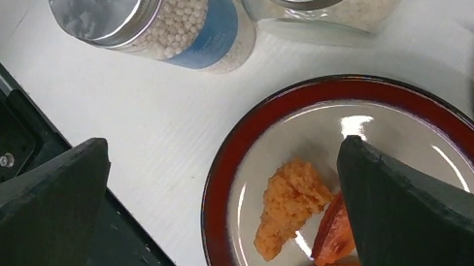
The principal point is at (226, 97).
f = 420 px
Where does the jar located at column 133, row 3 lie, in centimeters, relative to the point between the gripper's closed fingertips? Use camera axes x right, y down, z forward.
[-3.9, -5.8, 3.0]

